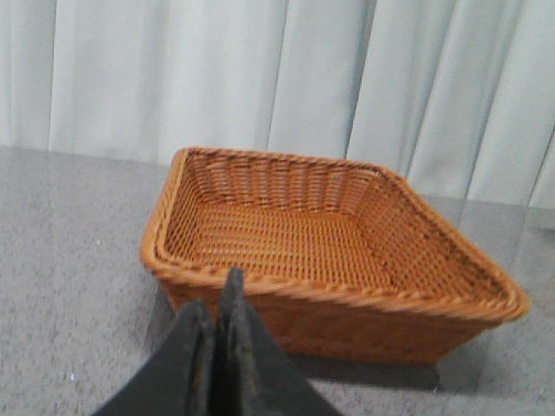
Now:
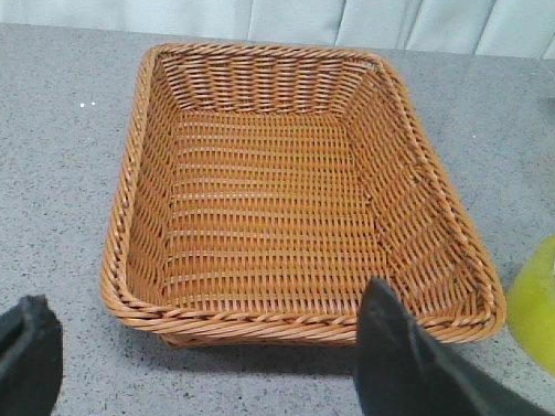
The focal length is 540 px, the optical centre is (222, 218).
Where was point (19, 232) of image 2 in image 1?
[51, 265]
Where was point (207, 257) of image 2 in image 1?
hidden
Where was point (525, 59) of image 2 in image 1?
[513, 205]
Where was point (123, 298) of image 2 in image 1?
[160, 257]
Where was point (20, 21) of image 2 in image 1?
[67, 150]
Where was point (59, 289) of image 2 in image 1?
[86, 303]
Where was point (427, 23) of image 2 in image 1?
[420, 169]
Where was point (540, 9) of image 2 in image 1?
[518, 161]
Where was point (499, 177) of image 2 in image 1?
[505, 269]
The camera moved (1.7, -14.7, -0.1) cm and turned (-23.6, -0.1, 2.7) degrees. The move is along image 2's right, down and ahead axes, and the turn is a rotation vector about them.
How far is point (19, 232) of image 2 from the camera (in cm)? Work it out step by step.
In image 1: (51, 265)
Lens distortion: small
Corrected for the turn = (51, 265) rotated by (23.6, 0.1, -2.7) degrees = (41, 45)
Shift in y = 45 - 232 = -187 px
Pixels from centre = 45 - 218 = -173 px
Depth = (focal length × move down - pixels from centre × move ahead) / shift = (540 × (-14.7) - (-173) × (-0.1)) / (-187) = (-7938 - 17.3) / (-187) = -7955.3 / (-187) = 42.5 cm
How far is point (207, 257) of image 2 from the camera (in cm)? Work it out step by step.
In image 1: hidden, so can't triangulate
Depth by eye ≈ 39.9 cm
